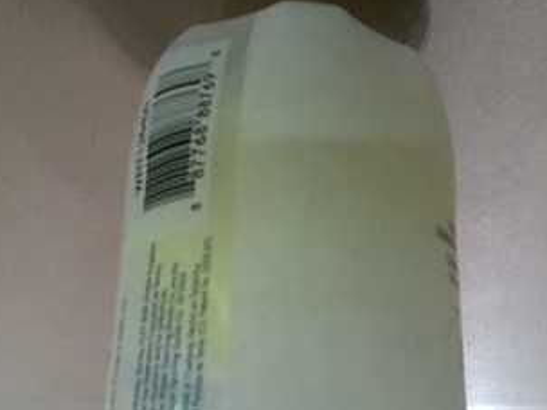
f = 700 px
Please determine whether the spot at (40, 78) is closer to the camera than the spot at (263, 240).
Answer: No
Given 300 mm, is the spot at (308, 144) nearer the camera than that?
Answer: Yes
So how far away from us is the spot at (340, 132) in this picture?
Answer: 126 mm
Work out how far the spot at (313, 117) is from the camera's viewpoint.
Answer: 127 mm
